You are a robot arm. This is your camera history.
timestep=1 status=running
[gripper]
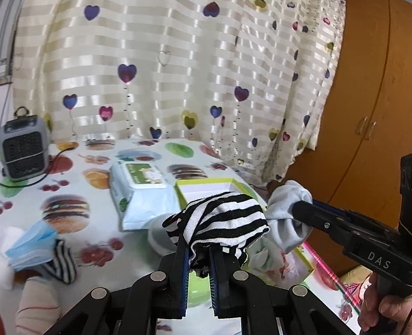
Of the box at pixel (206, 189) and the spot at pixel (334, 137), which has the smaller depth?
box at pixel (206, 189)
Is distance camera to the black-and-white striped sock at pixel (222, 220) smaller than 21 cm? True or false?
True.
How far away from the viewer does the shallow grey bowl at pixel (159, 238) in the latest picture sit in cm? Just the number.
21.7
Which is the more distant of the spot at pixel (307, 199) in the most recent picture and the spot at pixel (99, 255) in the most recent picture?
spot at pixel (99, 255) in the most recent picture
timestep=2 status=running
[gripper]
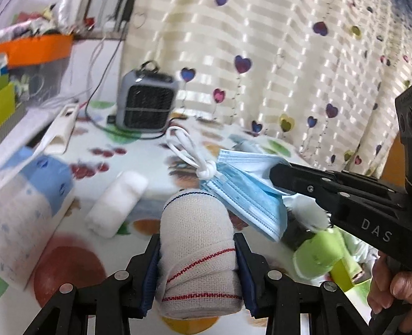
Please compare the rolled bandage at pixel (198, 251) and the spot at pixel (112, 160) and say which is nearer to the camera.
rolled bandage at pixel (198, 251)
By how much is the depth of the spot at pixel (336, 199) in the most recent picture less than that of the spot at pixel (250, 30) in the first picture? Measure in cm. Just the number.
50.8
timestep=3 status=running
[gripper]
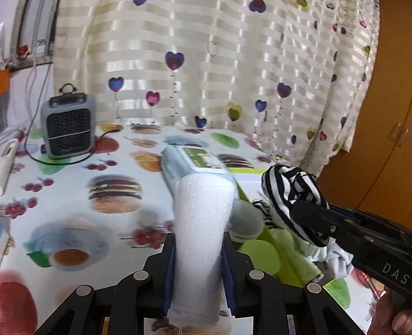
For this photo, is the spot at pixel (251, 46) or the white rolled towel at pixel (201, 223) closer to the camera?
white rolled towel at pixel (201, 223)
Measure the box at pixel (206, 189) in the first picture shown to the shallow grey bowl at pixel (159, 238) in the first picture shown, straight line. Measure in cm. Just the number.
22.3
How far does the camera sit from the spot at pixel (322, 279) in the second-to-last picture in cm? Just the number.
21.9
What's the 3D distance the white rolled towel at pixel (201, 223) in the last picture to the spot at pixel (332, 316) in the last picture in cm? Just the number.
8.3
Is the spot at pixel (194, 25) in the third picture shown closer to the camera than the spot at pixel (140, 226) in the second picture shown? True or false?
False.
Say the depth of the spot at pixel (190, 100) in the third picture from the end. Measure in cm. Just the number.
66.9
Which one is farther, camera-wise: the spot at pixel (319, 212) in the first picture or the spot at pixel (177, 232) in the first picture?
spot at pixel (319, 212) in the first picture
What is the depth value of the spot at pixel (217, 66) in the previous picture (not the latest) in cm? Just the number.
54.9
